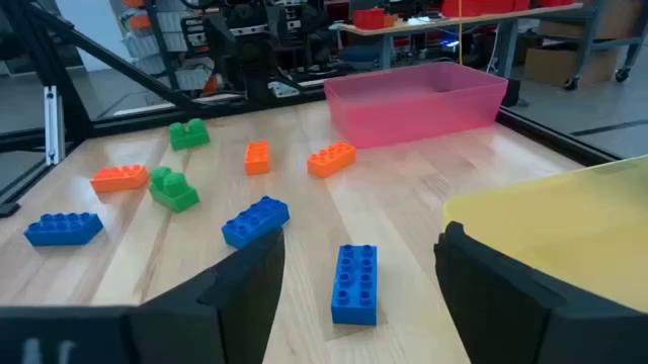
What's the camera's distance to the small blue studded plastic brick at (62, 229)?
In this image, the depth of the small blue studded plastic brick at (62, 229) is roughly 13.3 inches.
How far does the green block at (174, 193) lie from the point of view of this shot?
The z-distance from the camera to the green block at (174, 193) is 14.7 inches.
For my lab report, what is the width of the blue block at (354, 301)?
The estimated width of the blue block at (354, 301) is 1.2 inches.
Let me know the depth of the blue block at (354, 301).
The camera's distance to the blue block at (354, 301) comes out to 8.9 inches.
